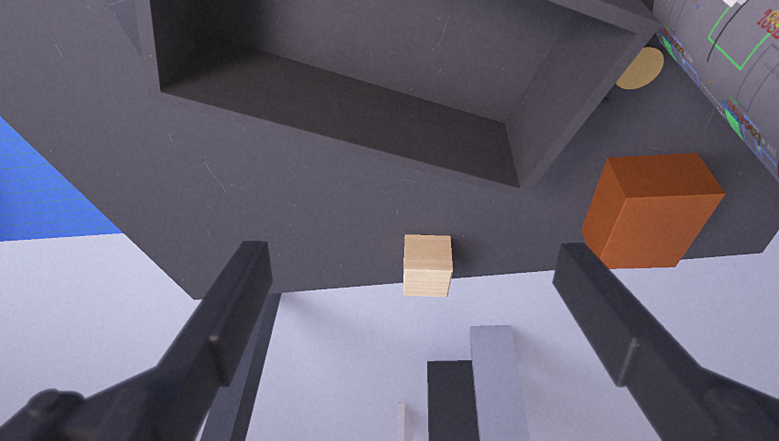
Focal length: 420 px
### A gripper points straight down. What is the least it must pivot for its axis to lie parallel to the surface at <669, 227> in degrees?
90 degrees

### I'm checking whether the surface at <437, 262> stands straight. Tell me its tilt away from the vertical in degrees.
0 degrees

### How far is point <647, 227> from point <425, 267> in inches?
6.1 inches

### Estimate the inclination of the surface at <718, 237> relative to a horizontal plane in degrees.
0 degrees

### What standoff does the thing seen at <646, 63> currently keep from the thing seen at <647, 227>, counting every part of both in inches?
2.0 inches

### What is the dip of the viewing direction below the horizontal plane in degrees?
42 degrees

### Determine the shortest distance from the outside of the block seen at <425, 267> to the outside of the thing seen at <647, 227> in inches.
4.1 inches

